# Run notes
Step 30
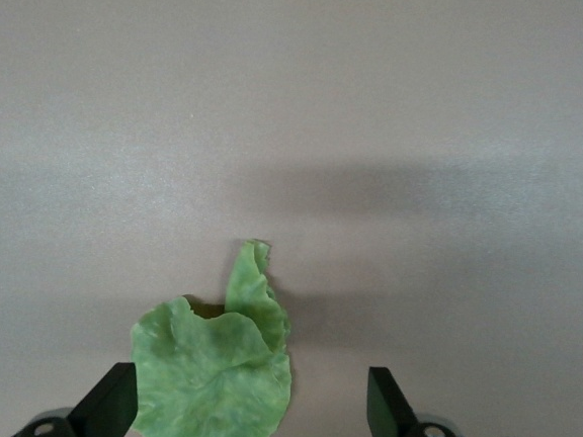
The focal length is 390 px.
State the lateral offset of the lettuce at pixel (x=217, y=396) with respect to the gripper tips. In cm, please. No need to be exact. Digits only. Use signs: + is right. -3
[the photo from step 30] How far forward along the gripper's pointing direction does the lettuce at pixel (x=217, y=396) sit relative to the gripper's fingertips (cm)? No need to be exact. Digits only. 8
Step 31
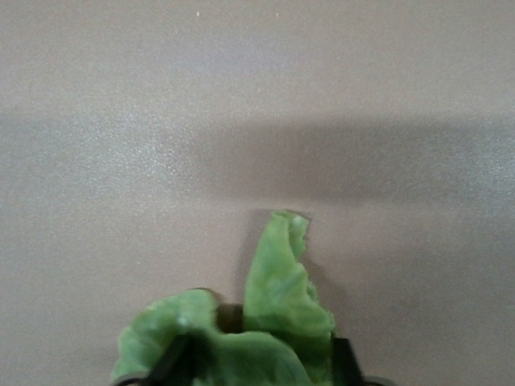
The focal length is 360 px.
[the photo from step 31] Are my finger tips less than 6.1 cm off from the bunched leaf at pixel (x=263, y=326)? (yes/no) yes
